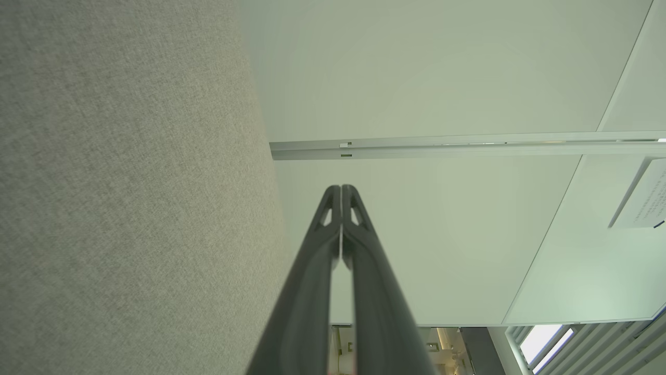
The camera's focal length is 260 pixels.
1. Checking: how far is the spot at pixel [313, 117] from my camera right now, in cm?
69.9 cm.
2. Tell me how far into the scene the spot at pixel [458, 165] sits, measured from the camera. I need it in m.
0.722 m.
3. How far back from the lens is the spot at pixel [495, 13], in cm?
51.8 cm.
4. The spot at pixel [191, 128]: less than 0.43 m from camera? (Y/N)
Y.
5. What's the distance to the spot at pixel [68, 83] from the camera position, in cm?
11.5 cm.
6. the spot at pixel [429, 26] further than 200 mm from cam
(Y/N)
Y.
